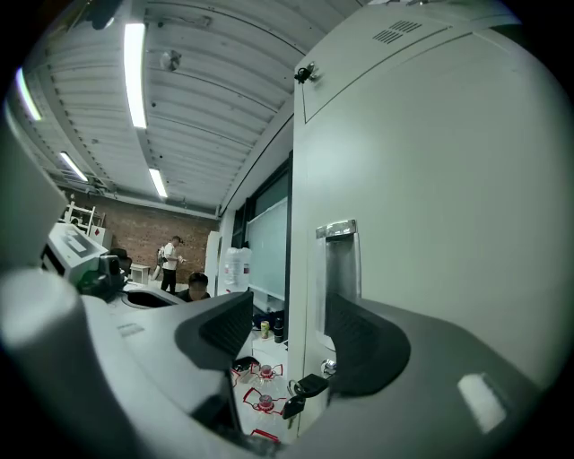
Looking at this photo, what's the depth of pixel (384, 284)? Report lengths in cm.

Pixel (384, 284) sits about 7.2 cm away.

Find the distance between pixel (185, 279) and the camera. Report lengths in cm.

It's about 337.4 cm away.

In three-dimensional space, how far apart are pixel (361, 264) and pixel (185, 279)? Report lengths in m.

Around 4.859 m, point to point.

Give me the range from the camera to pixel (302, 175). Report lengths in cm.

Roughly 16.7 cm from the viewpoint.

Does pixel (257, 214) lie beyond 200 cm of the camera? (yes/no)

Yes

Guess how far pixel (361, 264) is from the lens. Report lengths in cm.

Pixel (361, 264) sits about 8.8 cm away.

